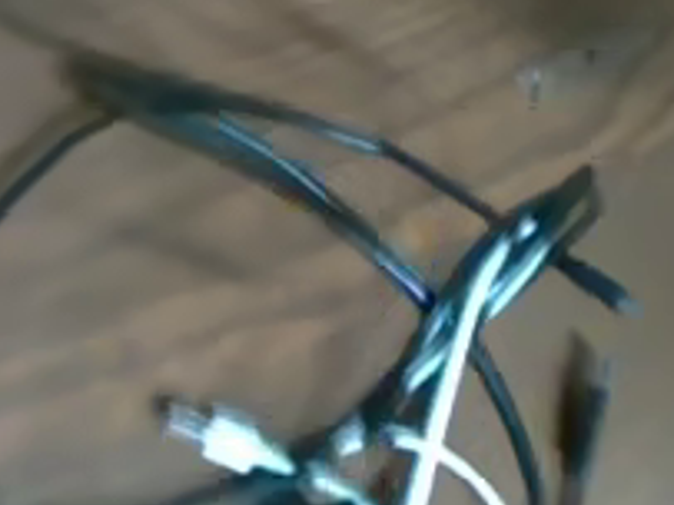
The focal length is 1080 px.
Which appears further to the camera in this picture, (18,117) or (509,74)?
(509,74)

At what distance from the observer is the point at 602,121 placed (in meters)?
0.428

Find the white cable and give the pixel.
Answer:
(426, 456)

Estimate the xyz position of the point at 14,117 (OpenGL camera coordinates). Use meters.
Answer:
(-0.085, 0.038, -0.321)

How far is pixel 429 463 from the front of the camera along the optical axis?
1.186ft

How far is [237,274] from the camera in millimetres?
344

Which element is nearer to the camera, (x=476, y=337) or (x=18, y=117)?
(x=18, y=117)

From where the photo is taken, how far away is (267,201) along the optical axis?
352mm

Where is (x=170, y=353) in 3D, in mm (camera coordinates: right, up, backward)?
(-45, -28, -330)

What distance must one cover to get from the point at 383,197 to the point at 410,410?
7.1 centimetres

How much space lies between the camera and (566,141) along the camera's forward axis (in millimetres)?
416

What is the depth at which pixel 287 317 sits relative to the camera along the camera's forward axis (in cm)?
34.8

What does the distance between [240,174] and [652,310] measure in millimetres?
176

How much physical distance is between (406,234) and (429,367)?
0.151ft

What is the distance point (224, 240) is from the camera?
34.3 centimetres

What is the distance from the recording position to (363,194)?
369mm

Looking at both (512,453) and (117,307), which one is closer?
(117,307)

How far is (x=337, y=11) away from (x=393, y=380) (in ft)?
0.416
